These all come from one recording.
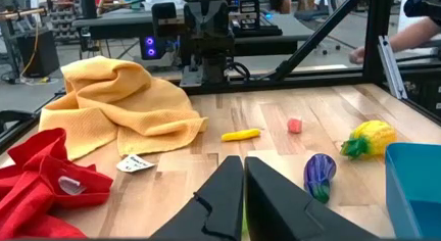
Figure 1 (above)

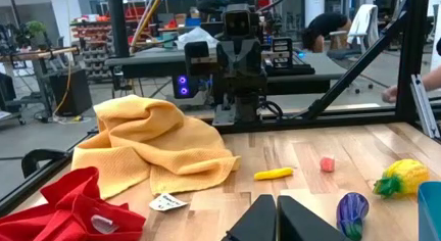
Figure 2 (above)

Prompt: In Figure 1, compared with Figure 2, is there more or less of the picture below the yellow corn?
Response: more

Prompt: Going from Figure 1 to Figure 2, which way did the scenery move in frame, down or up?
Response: down

